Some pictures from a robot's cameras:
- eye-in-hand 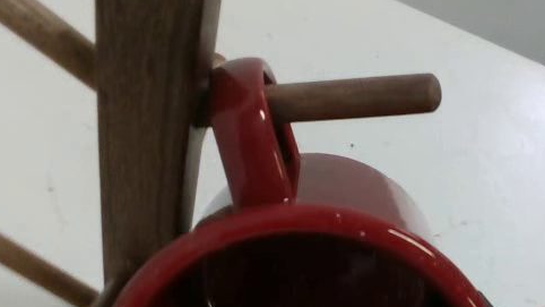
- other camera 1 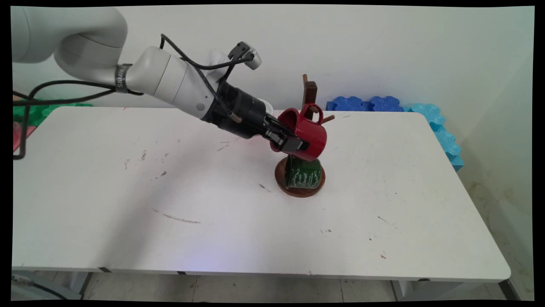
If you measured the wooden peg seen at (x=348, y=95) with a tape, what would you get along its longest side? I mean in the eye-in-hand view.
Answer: About 4.0 cm
